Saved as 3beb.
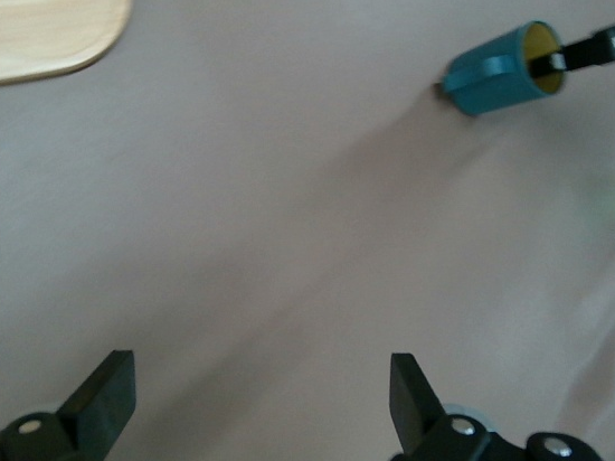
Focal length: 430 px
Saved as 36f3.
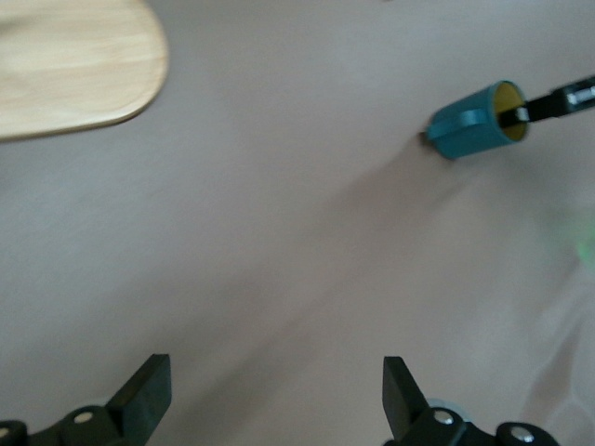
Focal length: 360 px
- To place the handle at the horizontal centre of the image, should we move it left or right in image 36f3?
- Left
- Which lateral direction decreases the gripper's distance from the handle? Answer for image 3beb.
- Right
